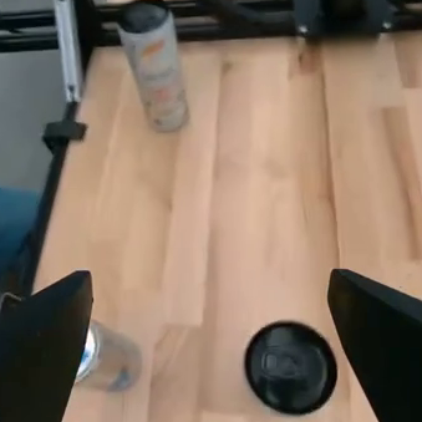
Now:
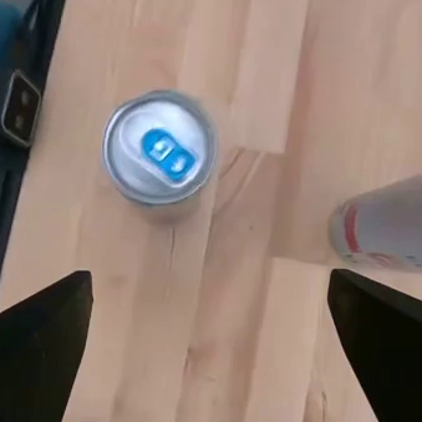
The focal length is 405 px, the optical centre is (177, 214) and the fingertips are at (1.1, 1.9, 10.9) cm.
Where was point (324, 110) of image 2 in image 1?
[230, 288]
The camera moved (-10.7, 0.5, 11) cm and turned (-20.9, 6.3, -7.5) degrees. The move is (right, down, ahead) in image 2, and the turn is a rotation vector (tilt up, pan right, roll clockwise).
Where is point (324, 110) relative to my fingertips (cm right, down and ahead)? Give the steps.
Same point in image 1: (230, 288)
Lens distortion: small
With the camera's turn undone = (230, 288) rotated by (20.9, -6.3, 7.5) degrees = (184, 142)
Parallax in x = 184 - 324 = -140 px
Pixels from centre = 184 - 177 = 7 px
Depth = (focal length * move right - pixels from centre * move ahead) / parallax = (405 * (-10.7) - 7 * 11) / (-140) = (-4333.5 - 77) / (-140) = -4410.5 / (-140) = 31.5 cm
Right of the camera = (x - centre x) * depth / focal length = (324 - 177) * 31.5 / 405 = 11.4 cm
Down from the camera = (y - centre y) * depth / focal length = (110 - 214) * 31.5 / 405 = -8.1 cm
Offset = (right, down, depth) - fingertips = (11.4, -8.1, 31.5) - (1.1, 1.9, 10.9) = (10.3, -10.0, 20.6) cm
If I closed now, would that point be between the fingertips? no
